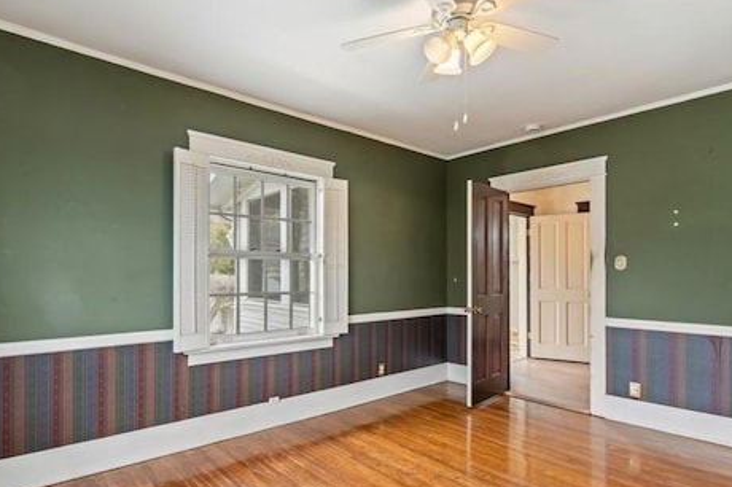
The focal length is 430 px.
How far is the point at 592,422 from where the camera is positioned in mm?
3805

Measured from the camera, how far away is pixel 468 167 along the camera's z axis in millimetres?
5215

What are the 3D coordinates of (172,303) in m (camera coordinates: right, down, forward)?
(-1.37, 0.42, 2.85)

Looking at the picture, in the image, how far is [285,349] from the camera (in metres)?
3.54

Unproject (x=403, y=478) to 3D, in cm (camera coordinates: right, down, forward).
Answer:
(22, 146, 261)

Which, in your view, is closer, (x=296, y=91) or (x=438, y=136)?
(x=296, y=91)

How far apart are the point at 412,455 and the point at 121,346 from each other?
2.11m

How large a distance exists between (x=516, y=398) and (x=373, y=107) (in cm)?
316

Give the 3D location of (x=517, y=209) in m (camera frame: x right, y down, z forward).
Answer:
(2.22, -0.49, 6.84)

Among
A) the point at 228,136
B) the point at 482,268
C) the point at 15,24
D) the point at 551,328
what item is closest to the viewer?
the point at 15,24

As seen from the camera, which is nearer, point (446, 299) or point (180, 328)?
point (180, 328)

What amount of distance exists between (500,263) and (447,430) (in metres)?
1.95

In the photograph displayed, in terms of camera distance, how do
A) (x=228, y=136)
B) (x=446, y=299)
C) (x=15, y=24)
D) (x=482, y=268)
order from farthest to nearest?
1. (x=446, y=299)
2. (x=482, y=268)
3. (x=228, y=136)
4. (x=15, y=24)

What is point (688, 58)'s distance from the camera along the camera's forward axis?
3171 millimetres

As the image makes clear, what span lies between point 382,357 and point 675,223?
2.71 m

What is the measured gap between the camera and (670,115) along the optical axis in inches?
154

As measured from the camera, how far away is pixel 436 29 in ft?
7.65

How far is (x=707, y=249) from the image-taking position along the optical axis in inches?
145

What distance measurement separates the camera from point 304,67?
2.97 meters

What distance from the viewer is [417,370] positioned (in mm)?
4726

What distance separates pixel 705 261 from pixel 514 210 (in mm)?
3200

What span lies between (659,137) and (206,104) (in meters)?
3.68

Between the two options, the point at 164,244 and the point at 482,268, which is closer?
the point at 164,244
